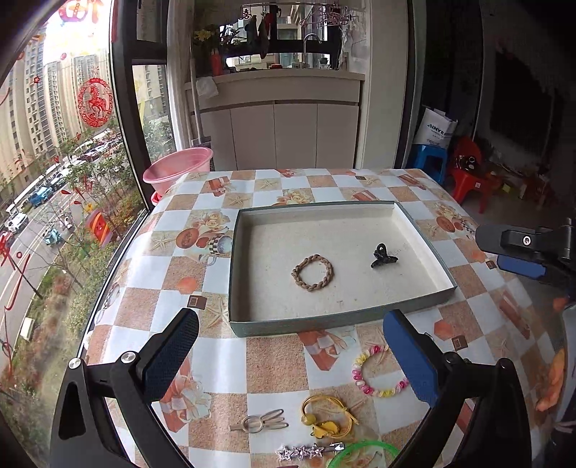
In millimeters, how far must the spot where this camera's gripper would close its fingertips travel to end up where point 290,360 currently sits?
122

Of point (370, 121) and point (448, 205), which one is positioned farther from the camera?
point (370, 121)

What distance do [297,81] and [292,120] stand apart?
0.923 ft

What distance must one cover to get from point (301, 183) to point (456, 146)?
6.053 feet

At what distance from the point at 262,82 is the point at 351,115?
637 millimetres

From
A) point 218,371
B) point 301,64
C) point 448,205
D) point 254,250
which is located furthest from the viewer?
point 301,64

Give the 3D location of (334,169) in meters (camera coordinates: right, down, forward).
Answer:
(0.119, -0.209, 0.572)

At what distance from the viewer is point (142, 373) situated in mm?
55

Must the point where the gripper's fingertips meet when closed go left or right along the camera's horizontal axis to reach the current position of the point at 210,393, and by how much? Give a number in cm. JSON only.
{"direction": "left", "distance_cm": 8.3}

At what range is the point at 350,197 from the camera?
457 millimetres

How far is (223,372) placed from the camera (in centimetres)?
20.3

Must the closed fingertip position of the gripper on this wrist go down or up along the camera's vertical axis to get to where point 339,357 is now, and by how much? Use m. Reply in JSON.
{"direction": "down", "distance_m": 0.086}

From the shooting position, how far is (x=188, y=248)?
0.336 metres

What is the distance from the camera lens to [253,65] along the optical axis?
1353 mm

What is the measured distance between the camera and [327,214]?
1.275 ft

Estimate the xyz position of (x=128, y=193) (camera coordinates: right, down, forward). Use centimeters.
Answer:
(-86.0, -27.9, 92.9)

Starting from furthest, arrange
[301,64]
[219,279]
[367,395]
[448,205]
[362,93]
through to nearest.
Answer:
1. [301,64]
2. [362,93]
3. [448,205]
4. [219,279]
5. [367,395]

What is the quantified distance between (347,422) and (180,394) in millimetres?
174

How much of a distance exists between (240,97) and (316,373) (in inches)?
58.90

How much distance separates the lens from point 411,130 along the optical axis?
123.8 centimetres

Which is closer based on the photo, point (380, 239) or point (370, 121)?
point (380, 239)

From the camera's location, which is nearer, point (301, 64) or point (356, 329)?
point (356, 329)

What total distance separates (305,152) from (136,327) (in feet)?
4.988

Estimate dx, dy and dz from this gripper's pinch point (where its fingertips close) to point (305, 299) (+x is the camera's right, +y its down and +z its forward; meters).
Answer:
(0.019, 0.031, 0.141)

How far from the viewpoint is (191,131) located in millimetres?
1291

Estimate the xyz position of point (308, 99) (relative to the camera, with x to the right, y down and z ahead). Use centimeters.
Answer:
(11.6, -95.4, 122.0)

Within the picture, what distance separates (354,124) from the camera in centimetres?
134.8
